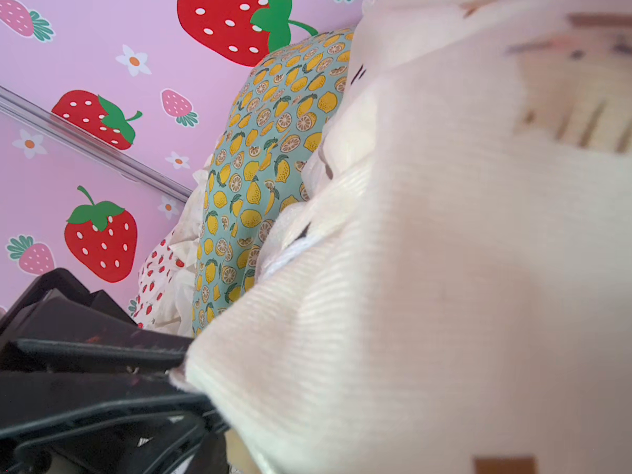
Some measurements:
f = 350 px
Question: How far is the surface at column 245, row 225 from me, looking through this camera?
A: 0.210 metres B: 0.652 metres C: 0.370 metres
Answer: C

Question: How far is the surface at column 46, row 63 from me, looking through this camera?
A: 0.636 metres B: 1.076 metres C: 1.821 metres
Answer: A

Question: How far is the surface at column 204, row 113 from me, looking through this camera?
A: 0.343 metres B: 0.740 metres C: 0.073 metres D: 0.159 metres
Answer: B

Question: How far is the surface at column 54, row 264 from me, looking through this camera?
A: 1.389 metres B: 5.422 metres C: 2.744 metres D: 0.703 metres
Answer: D

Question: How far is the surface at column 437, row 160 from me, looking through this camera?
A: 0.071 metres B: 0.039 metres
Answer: A

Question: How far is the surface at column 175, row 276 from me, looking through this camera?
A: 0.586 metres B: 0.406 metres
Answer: A

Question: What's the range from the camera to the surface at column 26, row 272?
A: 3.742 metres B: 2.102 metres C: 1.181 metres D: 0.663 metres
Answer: D

